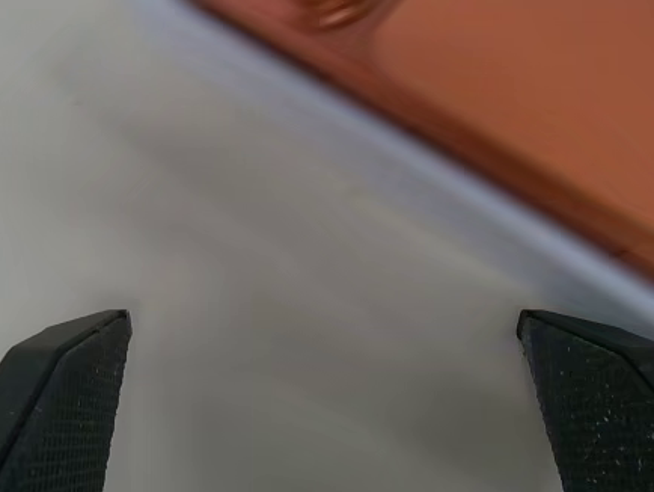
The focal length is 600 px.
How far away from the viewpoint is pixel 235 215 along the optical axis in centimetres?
12.0

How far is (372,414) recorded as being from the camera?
0.104 m

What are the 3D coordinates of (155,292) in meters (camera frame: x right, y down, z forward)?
(-0.033, 0.009, 0.114)

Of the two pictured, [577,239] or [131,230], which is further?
[131,230]

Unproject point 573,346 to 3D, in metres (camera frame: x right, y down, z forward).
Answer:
(0.035, 0.015, 0.088)

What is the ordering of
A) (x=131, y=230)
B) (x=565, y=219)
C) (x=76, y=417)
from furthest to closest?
(x=131, y=230), (x=565, y=219), (x=76, y=417)

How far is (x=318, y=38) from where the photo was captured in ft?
0.334

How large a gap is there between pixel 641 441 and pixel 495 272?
0.048 metres

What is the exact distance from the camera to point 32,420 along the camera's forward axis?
6.1 centimetres

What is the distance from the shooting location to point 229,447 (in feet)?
0.333

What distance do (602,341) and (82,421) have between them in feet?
0.231

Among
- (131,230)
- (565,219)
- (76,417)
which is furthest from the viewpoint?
(131,230)

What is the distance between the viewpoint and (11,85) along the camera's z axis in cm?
13.3

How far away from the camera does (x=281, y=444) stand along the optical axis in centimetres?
10.2

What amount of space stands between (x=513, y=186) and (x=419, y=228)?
26mm

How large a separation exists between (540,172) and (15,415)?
0.256 ft

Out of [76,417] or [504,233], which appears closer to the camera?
[76,417]

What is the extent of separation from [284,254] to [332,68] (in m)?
0.036

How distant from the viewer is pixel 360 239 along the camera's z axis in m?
0.118

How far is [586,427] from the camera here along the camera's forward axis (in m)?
0.082

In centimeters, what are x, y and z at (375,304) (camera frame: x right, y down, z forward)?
(0.9, 1.1, 11.3)

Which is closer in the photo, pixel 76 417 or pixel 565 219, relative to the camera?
pixel 76 417

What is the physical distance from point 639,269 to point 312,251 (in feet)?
0.182
